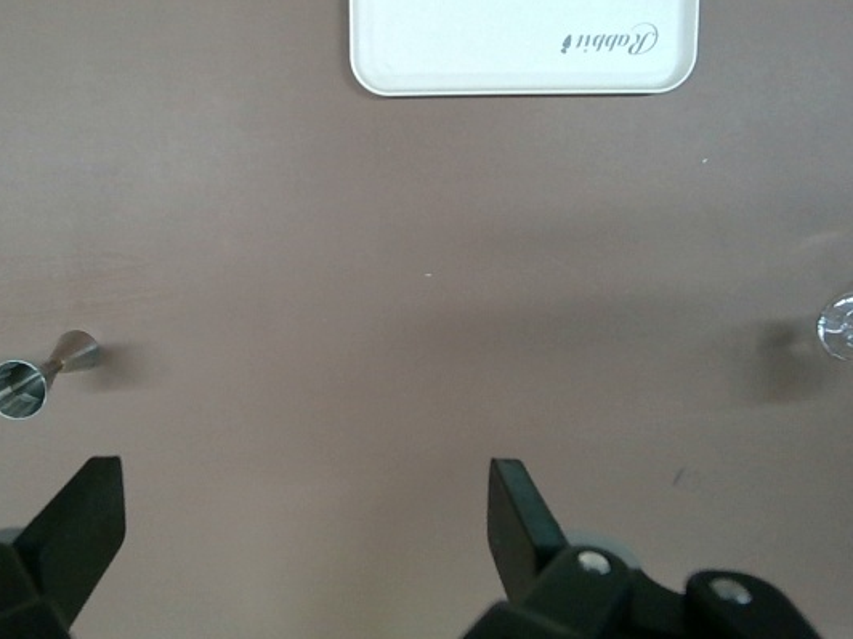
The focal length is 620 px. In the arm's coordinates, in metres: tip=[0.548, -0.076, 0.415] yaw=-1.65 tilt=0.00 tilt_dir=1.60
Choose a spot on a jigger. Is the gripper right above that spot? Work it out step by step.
Jigger: pixel (37, 378)
Where the gripper would land: (335, 288)
Offset right in the picture: about -0.242 m
Offset up in the picture: about -0.059 m
Picture right, in the arm's axes = (cos(yaw), sin(yaw)) = (cos(-1.65), sin(-1.65)) = (-0.079, -0.997)
Picture up, in the arm's axes = (-sin(yaw), cos(yaw)) = (0.997, -0.079)
Move = offset right * picture right + offset up * picture up = -0.242 * (-0.079, -0.997) + (-0.059) * (0.997, -0.079) = (-0.040, 0.246) m
Target = tip + move = (0.548, -0.076) + (-0.040, 0.246) = (0.508, 0.170) m
Length of the move = sqrt((-0.040)^2 + 0.246^2) = 0.249 m
Lined up (within 0.02 m)? 0.249 >= 0.02, so no
